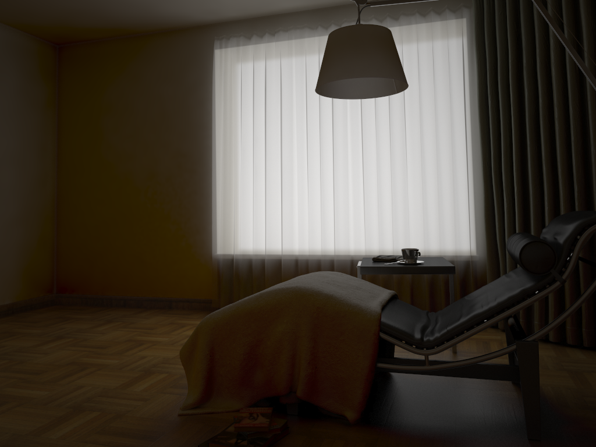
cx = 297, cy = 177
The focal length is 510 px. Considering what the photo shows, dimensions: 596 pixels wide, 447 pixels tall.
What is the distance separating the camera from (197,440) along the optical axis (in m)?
1.86

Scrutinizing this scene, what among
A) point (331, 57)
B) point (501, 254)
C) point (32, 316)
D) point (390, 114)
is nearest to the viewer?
point (331, 57)

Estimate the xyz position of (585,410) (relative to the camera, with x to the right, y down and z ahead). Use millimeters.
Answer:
(1156, 937, 2065)

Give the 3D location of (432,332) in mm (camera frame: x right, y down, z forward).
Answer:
(545, 626, 2078)

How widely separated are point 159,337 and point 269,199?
1.32m

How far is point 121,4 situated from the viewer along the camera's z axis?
4.05 metres

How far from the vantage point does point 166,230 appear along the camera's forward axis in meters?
4.51

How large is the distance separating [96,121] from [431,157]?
3.06m

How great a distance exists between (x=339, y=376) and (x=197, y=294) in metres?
2.58

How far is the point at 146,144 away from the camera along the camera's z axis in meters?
4.62

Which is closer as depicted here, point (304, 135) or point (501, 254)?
point (501, 254)

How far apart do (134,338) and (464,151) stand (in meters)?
2.64

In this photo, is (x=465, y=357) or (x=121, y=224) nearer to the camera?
(x=465, y=357)

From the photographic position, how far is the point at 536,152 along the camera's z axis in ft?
10.5

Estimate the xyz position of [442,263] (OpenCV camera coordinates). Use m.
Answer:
(0.80, 0.48, 2.84)

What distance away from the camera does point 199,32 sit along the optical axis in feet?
14.8

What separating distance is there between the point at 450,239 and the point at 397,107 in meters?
1.05

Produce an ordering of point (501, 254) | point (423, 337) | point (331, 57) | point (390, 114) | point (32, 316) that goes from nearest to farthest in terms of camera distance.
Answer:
point (423, 337), point (331, 57), point (501, 254), point (390, 114), point (32, 316)

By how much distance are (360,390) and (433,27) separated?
110 inches

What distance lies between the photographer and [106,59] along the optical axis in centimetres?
481

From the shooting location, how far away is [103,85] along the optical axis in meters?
4.80

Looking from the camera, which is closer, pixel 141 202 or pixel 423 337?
pixel 423 337

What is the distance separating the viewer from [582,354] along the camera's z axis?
2.84 m
